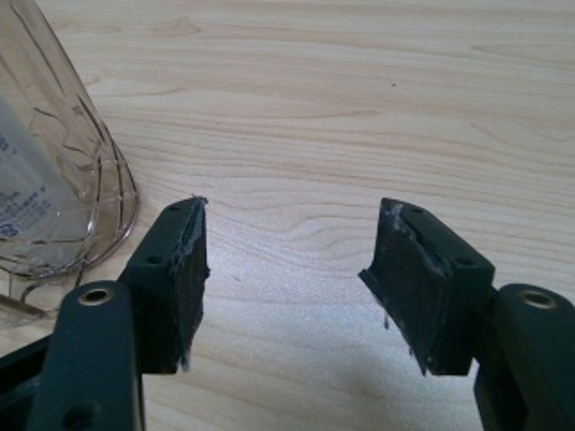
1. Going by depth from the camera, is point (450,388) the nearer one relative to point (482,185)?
Yes.
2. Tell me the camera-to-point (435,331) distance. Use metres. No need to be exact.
0.08m.
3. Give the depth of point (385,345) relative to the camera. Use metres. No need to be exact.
0.13m.
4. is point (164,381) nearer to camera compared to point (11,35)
No.
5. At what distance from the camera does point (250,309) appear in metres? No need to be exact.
0.15m.
